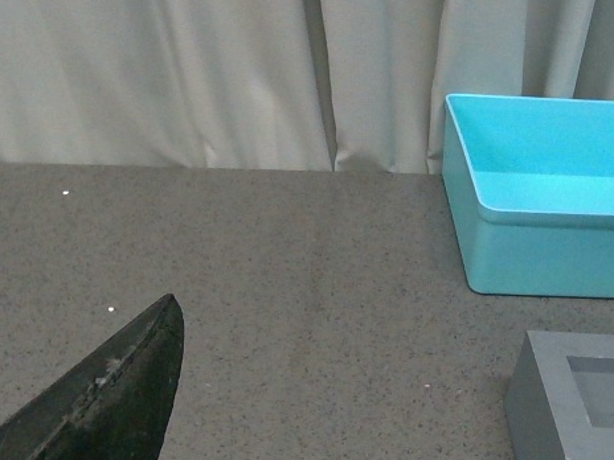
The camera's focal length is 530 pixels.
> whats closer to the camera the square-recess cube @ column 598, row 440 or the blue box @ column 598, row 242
The square-recess cube
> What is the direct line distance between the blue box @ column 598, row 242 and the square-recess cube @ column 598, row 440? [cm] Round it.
20 cm
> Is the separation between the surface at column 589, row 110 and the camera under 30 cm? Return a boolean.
False
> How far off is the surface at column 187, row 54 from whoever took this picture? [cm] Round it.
59 cm
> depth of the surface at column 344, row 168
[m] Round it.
0.66 m
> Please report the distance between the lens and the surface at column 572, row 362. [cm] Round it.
32 cm
